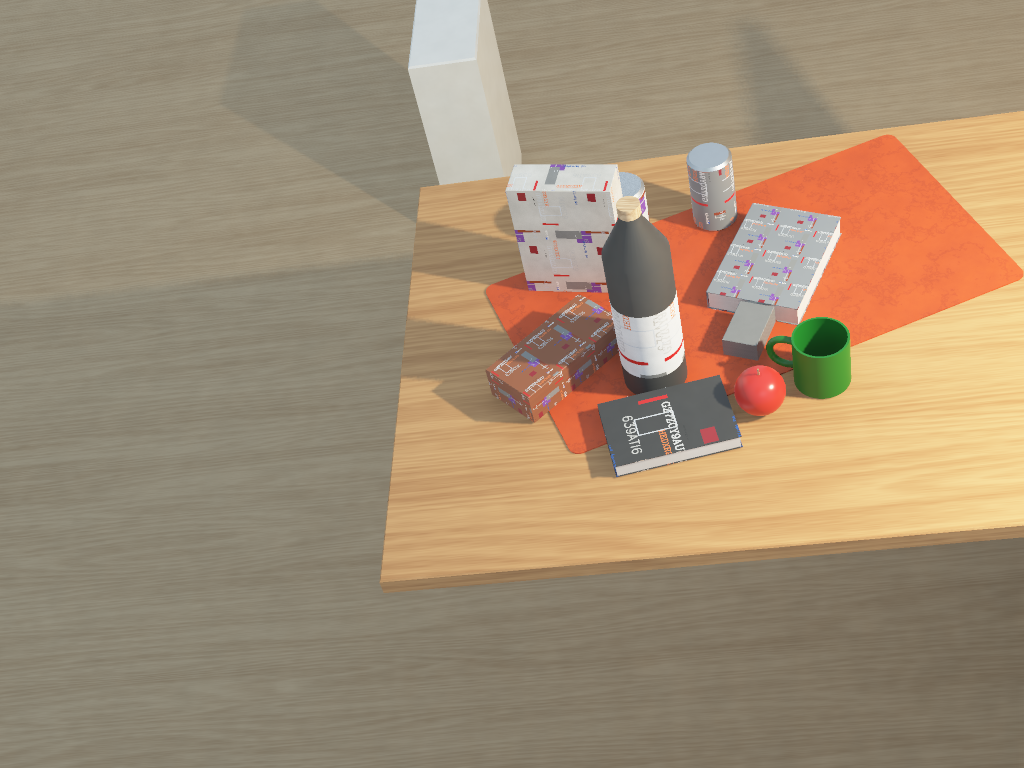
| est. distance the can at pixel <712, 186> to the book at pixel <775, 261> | 15 cm. |
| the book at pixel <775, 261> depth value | 217 cm. |
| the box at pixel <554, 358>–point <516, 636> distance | 96 cm. |
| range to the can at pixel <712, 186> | 222 cm. |
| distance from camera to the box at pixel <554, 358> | 209 cm. |
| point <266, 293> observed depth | 371 cm. |
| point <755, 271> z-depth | 216 cm. |
